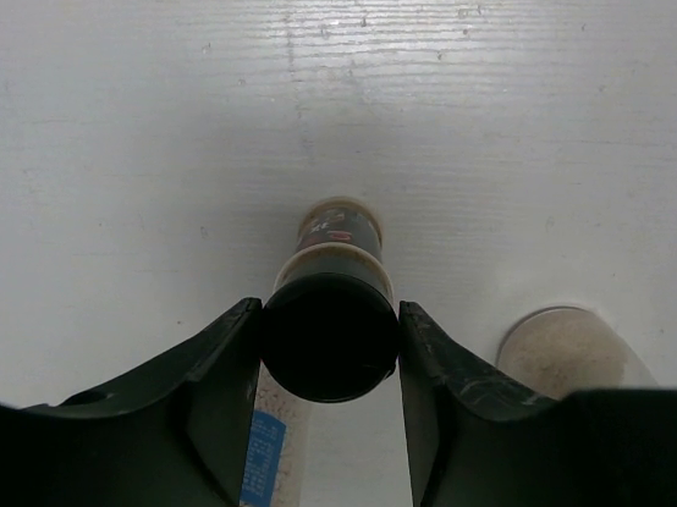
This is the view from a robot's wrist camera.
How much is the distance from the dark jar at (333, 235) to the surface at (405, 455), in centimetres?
16.8 cm
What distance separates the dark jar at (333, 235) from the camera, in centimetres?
17.0 cm
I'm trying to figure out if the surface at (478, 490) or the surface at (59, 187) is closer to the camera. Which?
the surface at (478, 490)
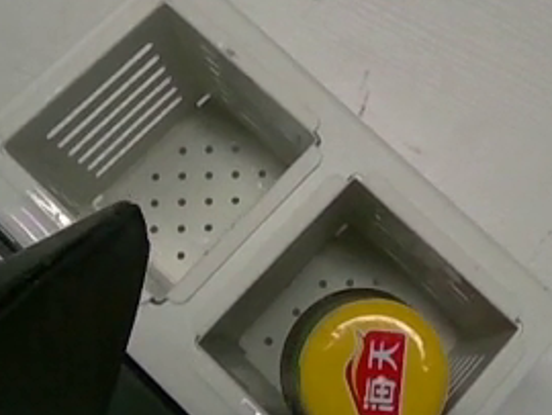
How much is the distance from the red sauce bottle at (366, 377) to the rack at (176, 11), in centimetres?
16.0 cm
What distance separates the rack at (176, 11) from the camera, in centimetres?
28.3 cm
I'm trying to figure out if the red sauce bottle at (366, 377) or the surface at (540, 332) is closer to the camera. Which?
the red sauce bottle at (366, 377)
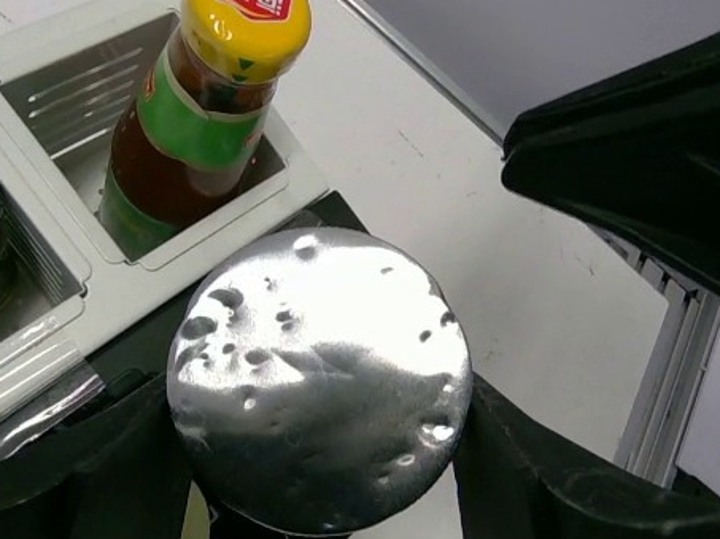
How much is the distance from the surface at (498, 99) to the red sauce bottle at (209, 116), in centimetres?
37.7 cm
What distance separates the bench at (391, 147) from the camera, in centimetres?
44.3 cm
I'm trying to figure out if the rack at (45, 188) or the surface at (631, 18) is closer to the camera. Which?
the rack at (45, 188)
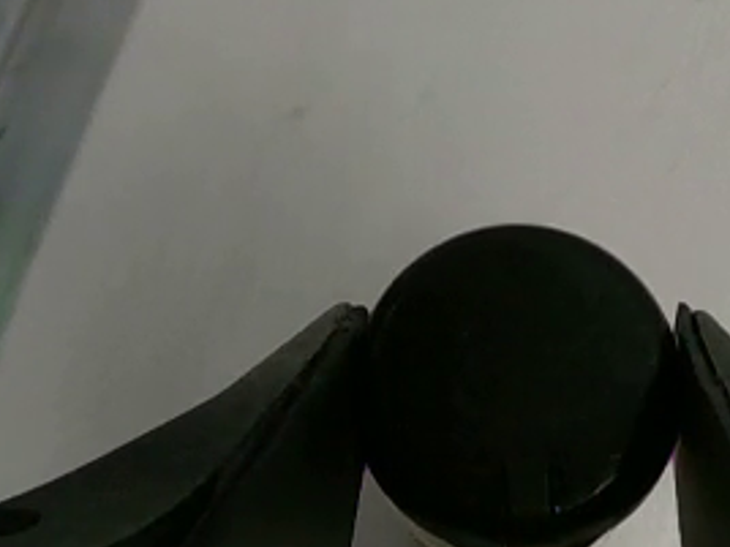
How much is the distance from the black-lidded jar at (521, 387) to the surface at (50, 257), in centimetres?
15.6 cm
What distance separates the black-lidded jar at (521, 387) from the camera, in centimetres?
12.6 cm
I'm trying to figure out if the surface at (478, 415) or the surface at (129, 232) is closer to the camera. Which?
the surface at (478, 415)
